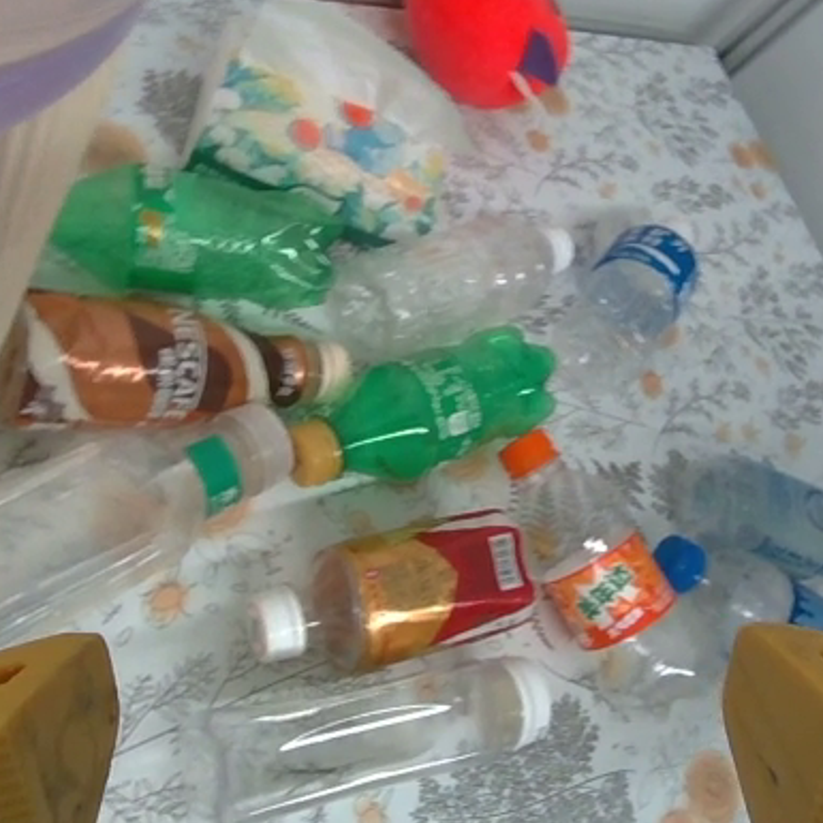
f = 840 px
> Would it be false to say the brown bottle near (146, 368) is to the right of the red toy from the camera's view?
Yes
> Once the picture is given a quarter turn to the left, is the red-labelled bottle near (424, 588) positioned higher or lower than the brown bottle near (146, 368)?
Higher
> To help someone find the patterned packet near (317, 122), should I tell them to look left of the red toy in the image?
Yes
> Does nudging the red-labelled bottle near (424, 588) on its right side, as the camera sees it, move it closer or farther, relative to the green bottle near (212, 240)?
Closer
